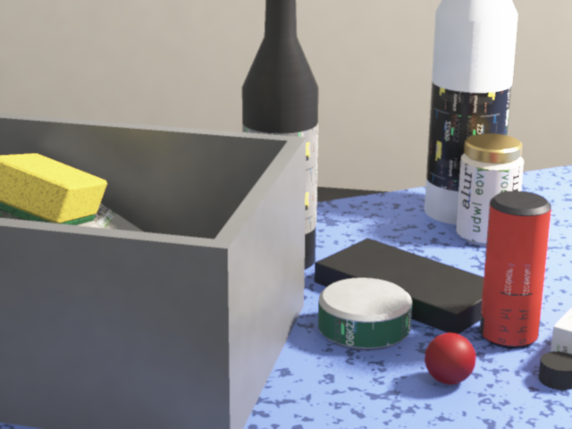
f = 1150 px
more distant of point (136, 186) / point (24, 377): Point (136, 186).
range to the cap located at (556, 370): 95.4 cm.
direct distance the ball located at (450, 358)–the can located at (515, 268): 10.8 cm.
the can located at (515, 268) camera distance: 99.3 cm.
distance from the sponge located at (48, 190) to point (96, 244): 10.5 cm.
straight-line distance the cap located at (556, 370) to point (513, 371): 4.5 cm.
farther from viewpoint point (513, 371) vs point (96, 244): Point (513, 371).
